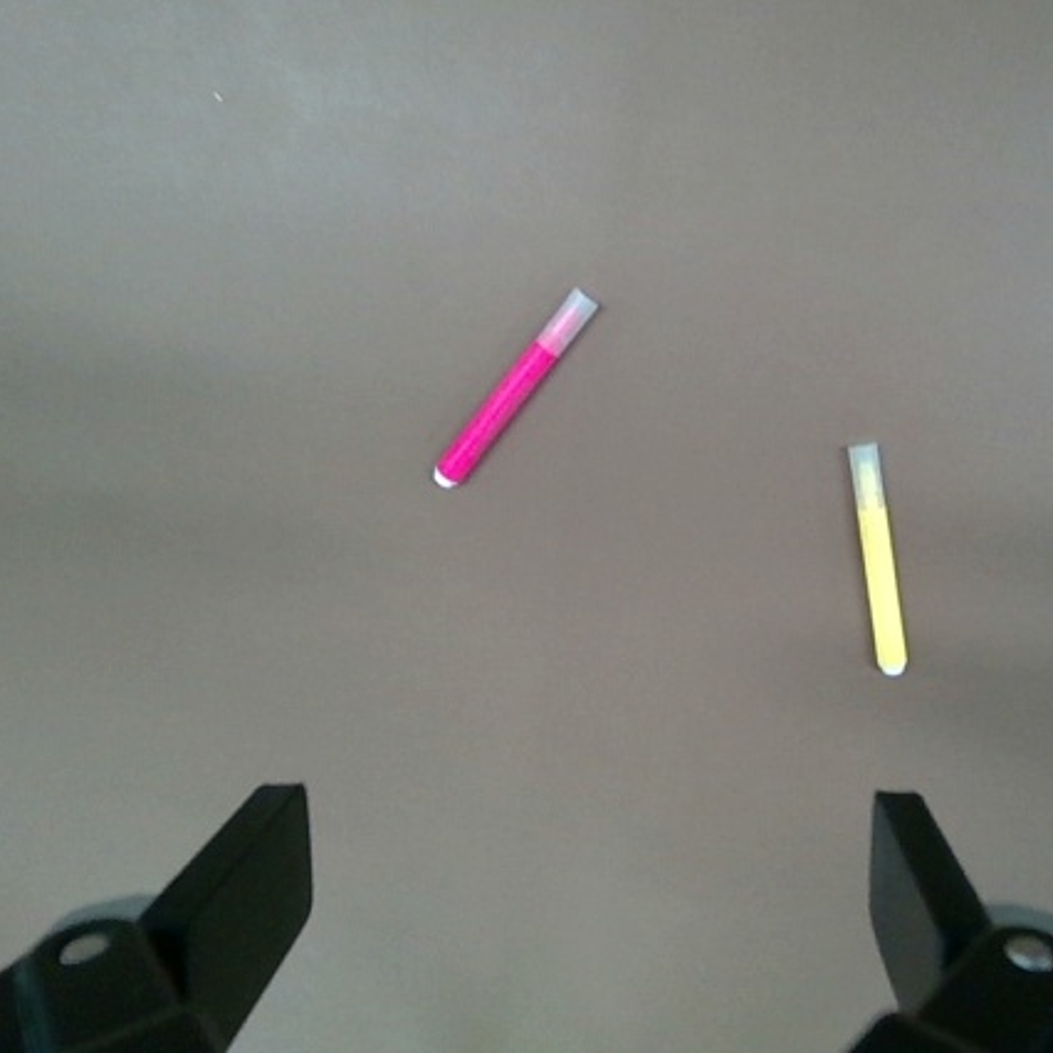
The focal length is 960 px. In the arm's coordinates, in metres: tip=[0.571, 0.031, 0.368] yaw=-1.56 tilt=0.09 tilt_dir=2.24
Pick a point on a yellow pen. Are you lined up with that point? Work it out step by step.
Yellow pen: pixel (863, 453)
Spot straight below the gripper: (687, 455)
Gap right in the image ≈ 0.096 m
Gap up in the image ≈ 0.001 m
Image right, in the arm's axes = (cos(yaw), sin(yaw)) = (cos(-1.56), sin(-1.56)) = (0.011, -1.000)
Image up, in the arm's axes = (-sin(yaw), cos(yaw)) = (1.000, 0.011)
Move = gap right × image right + gap up × image up = 0.096 × (0.011, -1.000) + 0.001 × (1.000, 0.011) = (0.002, -0.096) m
Goal = tip + move = (0.571, 0.031) + (0.002, -0.096) = (0.573, -0.065) m
Distance to move = √(0.002² + (-0.096)²) = 0.096 m
Lined up (within 0.02 m)? 0.096 ≥ 0.02, so no
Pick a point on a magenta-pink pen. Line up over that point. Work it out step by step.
Magenta-pink pen: pixel (545, 349)
Spot straight below the gripper: (687, 455)
Gap right in the image ≈ -0.075 m
Gap up in the image ≈ 0.059 m
Image right, in the arm's axes = (cos(yaw), sin(yaw)) = (cos(-1.56), sin(-1.56)) = (0.011, -1.000)
Image up, in the arm's axes = (-sin(yaw), cos(yaw)) = (1.000, 0.011)
Move = gap right × image right + gap up × image up = -0.075 × (0.011, -1.000) + 0.059 × (1.000, 0.011) = (0.058, 0.076) m
Goal = tip + move = (0.571, 0.031) + (0.058, 0.076) = (0.629, 0.107) m
Distance to move = √(0.058² + 0.076²) = 0.096 m
Lined up to begin with (within 0.02 m)? 0.096 ≥ 0.02, so no
